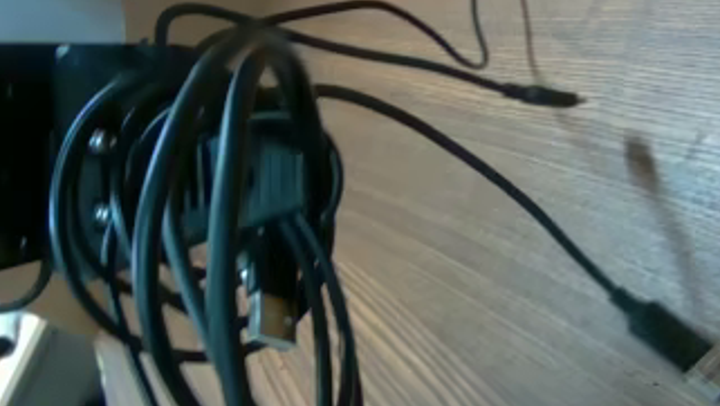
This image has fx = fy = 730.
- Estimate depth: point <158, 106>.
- Roughly 199 millimeters.
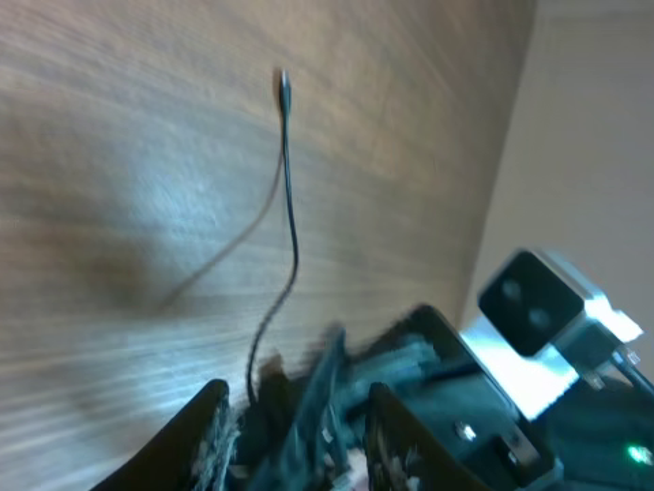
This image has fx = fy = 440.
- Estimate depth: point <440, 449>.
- Roughly 66 millimeters.
